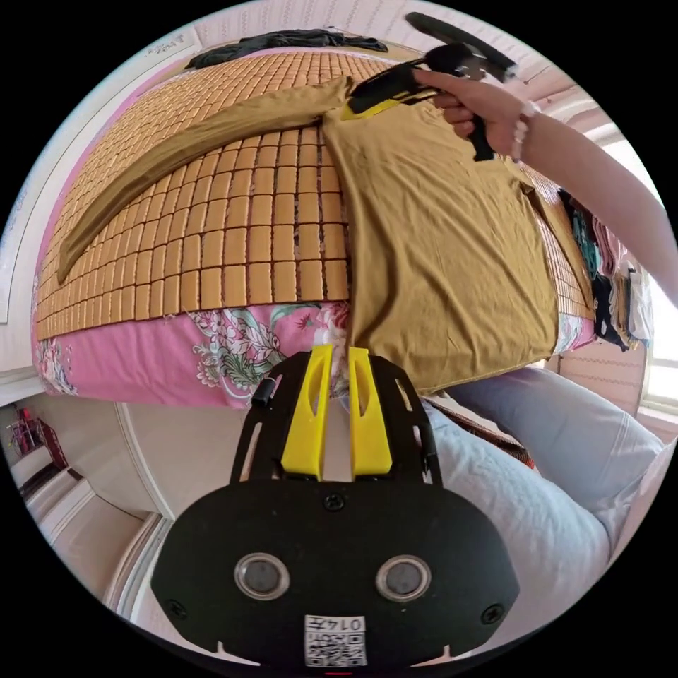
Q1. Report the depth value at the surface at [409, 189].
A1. 19.7 cm

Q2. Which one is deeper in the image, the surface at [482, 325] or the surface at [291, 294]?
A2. The surface at [482, 325]

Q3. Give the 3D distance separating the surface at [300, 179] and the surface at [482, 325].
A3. 29.4 cm

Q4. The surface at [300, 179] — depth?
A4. 17.8 cm

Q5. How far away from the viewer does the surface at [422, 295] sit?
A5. 20.8 cm

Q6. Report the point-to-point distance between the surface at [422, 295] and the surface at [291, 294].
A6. 14.1 cm

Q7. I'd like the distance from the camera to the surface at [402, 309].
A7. 20.5 cm

